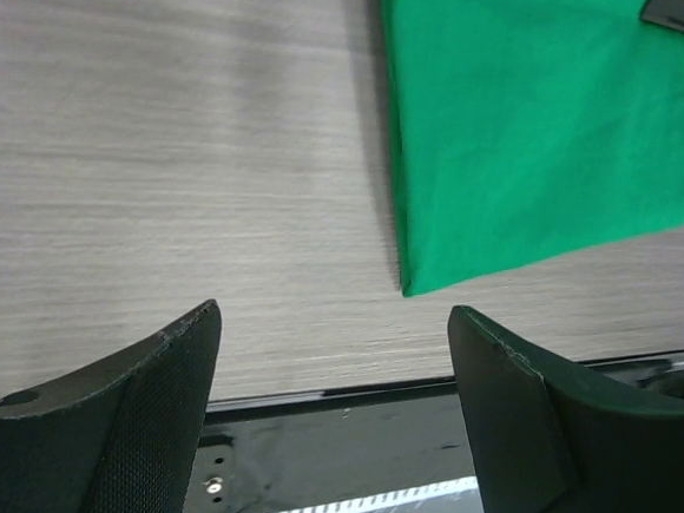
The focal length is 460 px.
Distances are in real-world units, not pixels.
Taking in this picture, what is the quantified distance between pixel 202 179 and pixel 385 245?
12.0 centimetres

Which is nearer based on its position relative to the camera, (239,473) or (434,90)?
(434,90)

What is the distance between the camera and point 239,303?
0.284 metres

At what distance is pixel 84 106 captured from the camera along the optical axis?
21.3 centimetres

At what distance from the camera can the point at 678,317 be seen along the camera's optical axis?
1.446 ft

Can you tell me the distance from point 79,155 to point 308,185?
0.378 feet

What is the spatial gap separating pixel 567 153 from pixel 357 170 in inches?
5.71

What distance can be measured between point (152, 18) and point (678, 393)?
22.25 inches

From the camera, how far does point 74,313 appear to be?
0.254 metres

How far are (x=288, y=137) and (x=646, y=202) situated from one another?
0.272 metres

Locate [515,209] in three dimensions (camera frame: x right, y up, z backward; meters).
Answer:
(0.117, 0.032, -0.308)

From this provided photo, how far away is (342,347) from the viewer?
0.325 metres

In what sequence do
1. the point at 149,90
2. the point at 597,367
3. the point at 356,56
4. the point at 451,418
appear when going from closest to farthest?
1. the point at 149,90
2. the point at 356,56
3. the point at 451,418
4. the point at 597,367

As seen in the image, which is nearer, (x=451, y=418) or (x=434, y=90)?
(x=434, y=90)

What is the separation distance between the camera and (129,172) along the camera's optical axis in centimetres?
23.2

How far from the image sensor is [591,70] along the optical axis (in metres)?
0.279

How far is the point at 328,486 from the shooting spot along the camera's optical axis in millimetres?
381

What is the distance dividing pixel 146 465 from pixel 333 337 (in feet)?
0.756

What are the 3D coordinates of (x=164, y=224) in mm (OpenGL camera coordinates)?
(-95, 17, -248)

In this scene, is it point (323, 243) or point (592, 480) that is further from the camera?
point (323, 243)

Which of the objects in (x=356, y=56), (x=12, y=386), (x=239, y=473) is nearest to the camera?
(x=356, y=56)

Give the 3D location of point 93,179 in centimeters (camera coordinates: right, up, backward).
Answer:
(-12.2, 3.8, -22.8)

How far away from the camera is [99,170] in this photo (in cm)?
22.7
